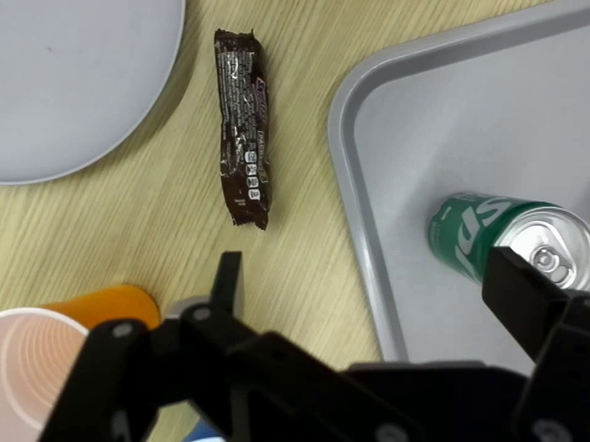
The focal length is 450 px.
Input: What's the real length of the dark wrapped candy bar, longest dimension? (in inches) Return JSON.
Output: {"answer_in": 5.0}
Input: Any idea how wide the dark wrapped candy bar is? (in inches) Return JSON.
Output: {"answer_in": 1.3}
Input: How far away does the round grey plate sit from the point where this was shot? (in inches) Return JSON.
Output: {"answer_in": 13.1}
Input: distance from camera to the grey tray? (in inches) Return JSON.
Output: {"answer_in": 12.9}
